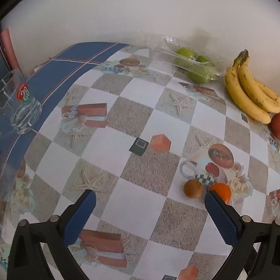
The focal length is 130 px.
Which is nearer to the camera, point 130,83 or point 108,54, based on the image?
point 130,83

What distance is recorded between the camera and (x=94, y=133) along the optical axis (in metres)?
0.198

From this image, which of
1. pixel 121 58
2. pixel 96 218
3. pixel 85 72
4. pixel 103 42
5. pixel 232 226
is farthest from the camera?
pixel 103 42

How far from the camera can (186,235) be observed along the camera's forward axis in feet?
0.434

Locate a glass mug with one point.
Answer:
(15, 103)

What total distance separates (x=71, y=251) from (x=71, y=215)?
0.405 feet

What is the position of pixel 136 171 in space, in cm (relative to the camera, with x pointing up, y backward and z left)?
(-4.1, -17.4, 0.4)

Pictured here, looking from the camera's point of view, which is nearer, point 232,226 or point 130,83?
point 232,226

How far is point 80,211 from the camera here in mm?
75

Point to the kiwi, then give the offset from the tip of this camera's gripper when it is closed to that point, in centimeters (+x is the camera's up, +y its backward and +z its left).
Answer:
[193,188], offset (-1.3, -1.7, -5.6)

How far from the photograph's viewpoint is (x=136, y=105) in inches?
8.73

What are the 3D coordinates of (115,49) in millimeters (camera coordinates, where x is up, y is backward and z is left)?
(288, -343, 81)

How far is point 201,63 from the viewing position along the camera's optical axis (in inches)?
9.48

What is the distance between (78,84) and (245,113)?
38.3 centimetres

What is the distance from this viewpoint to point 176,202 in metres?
0.155

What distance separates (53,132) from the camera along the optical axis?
0.198 m

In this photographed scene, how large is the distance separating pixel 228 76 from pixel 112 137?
283 mm

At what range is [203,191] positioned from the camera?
16.1 centimetres

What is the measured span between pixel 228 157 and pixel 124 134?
0.175 meters
